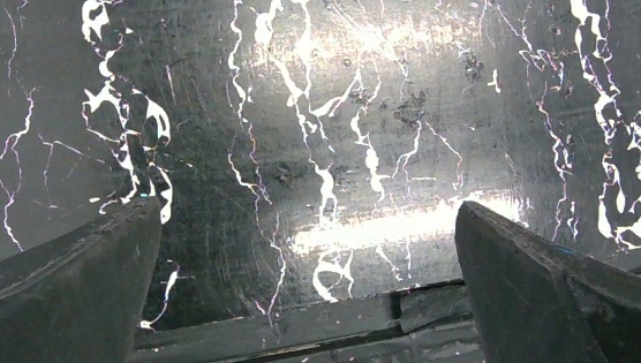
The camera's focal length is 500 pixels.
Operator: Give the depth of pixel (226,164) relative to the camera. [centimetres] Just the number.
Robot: 32.2
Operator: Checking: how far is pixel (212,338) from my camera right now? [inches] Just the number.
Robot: 13.2
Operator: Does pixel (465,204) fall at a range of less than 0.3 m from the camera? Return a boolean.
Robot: true
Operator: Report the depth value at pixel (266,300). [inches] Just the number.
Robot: 13.1
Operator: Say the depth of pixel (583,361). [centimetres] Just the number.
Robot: 8.2
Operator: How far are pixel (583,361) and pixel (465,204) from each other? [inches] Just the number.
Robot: 2.8
